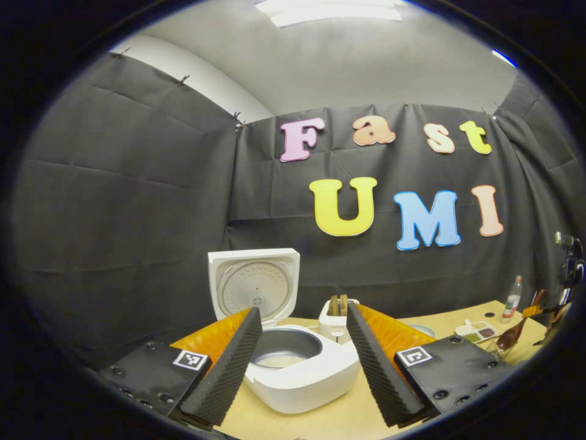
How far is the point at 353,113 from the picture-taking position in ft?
3.41

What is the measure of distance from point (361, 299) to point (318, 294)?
22.5cm

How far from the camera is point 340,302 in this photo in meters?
0.64

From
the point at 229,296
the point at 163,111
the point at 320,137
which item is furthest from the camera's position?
the point at 320,137

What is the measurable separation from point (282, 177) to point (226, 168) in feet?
1.37

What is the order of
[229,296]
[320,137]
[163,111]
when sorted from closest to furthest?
1. [229,296]
2. [163,111]
3. [320,137]

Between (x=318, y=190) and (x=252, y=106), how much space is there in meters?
2.21

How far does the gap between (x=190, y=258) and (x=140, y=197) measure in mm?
431

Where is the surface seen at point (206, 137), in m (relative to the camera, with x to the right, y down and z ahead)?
(-0.554, -0.595, 1.047)

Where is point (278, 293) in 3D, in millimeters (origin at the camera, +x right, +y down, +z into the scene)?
(-45, 240, 529)

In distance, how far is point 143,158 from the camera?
0.66 m

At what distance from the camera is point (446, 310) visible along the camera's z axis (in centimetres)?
63.8

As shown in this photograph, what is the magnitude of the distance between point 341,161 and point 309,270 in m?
0.70

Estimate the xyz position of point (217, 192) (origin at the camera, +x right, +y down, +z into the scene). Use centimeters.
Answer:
(-46.6, -19.1, 113.1)

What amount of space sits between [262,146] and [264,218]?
0.57 meters

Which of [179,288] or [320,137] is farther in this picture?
[320,137]

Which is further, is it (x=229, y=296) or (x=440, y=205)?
(x=440, y=205)

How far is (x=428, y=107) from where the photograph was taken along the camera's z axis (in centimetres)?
84.5

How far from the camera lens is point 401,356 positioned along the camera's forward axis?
2.27 inches

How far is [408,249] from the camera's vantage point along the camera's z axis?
810mm

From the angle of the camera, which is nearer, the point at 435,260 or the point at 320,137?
the point at 435,260

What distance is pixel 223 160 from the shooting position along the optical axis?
1.20 metres

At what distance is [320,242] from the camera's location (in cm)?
98.1
